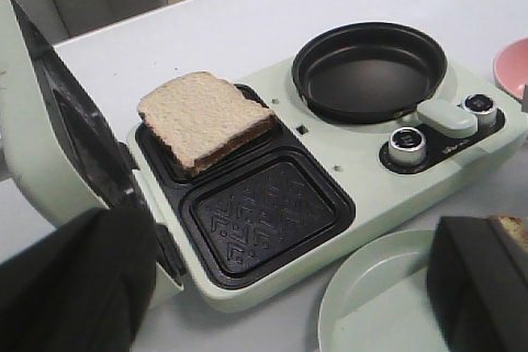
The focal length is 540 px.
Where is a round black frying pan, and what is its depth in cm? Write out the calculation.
Location: (363, 72)
Endpoints: (292, 72), (445, 72)
Size in the image = 445 - 292 = 153 px
Real size ~ 16.4 cm
Distance from the camera = focal length * real size / size in the image = 540 * 16.4 / 153 = 57.9 cm
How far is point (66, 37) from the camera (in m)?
1.318
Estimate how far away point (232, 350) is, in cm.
44.8
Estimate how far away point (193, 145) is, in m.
0.528
